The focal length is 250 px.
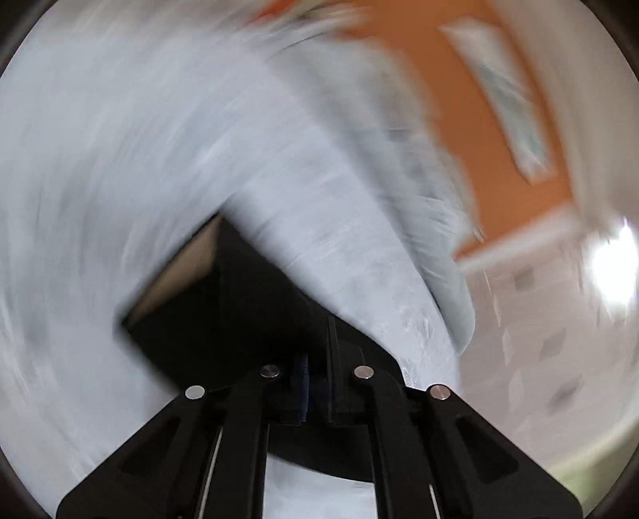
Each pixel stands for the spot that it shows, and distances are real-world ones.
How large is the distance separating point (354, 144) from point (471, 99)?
4.953 feet

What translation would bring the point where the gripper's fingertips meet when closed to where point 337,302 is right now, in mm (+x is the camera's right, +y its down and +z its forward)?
(32, 35, 267)

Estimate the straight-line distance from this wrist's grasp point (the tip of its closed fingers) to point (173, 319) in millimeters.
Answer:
127

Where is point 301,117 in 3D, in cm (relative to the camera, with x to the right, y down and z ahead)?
(-4.6, -40.5, 61.5)

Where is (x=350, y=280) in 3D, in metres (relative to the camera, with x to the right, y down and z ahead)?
(0.062, 0.040, 0.463)

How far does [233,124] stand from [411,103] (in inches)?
62.69

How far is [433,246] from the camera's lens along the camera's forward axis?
0.951 meters

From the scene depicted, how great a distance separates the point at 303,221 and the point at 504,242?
254.6 centimetres

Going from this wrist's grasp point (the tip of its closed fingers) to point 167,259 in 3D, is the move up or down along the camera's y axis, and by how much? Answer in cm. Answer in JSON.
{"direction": "up", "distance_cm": 3.4}

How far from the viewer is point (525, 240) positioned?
188.9cm

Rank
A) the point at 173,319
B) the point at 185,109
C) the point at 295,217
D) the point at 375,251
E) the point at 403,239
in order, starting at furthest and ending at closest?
1. the point at 403,239
2. the point at 375,251
3. the point at 295,217
4. the point at 185,109
5. the point at 173,319

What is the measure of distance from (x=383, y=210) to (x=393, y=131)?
20.97 inches

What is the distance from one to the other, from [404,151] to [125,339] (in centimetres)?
140.3

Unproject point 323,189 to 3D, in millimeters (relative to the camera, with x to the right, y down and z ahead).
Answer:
(12, -153, 527)

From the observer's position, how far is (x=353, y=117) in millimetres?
773

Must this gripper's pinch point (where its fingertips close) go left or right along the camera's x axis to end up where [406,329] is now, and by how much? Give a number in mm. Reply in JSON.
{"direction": "right", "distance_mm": 239}

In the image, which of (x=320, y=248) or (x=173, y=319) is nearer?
(x=173, y=319)

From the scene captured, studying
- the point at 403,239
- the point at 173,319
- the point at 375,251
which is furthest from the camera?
the point at 403,239

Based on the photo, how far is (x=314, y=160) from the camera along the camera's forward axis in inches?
21.75

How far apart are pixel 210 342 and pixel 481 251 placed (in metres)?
2.666

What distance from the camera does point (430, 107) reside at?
59.31 inches

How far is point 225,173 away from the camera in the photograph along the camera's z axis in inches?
11.74

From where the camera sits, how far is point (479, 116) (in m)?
1.425

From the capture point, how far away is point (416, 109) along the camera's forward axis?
142.7 cm

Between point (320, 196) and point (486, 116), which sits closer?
point (320, 196)

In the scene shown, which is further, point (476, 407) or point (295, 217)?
point (476, 407)

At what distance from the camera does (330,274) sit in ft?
1.355
